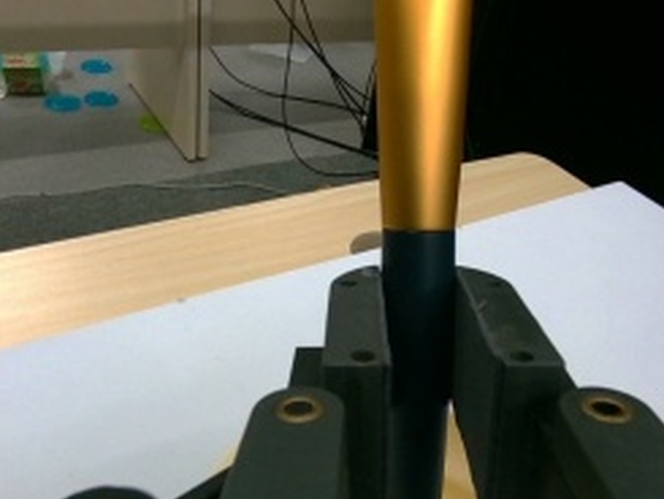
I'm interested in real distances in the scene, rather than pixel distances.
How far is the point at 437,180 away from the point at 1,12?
4.628ft

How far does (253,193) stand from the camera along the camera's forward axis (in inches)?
62.01

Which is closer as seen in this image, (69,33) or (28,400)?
(28,400)

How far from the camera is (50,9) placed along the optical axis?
50.16 inches

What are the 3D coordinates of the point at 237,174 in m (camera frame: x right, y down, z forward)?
(-0.255, -0.202, 1.634)

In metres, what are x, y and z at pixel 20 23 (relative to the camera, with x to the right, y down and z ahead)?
(-0.635, -0.462, 1.261)

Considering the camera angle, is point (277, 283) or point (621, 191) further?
point (621, 191)

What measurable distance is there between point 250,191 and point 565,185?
3.744 feet

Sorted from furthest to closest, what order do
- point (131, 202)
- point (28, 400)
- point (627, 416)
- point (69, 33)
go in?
point (131, 202) → point (69, 33) → point (28, 400) → point (627, 416)

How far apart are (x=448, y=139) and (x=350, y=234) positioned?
0.338 m

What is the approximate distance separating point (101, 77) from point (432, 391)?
6.888 ft

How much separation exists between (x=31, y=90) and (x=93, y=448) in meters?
1.817

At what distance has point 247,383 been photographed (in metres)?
0.277

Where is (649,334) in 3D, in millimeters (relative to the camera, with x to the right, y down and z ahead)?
(194, 52, 346)

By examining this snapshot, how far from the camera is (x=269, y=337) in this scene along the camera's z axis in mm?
302

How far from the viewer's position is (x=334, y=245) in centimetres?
40.9

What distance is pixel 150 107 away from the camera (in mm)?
1814

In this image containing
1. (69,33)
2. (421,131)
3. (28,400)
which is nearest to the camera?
(421,131)

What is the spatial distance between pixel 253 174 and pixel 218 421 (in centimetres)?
142.7

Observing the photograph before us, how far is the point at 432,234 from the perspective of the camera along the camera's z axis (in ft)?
0.287

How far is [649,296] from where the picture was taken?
1.236ft

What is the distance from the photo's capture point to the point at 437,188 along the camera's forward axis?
0.086 m

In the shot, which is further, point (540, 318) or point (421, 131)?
point (540, 318)
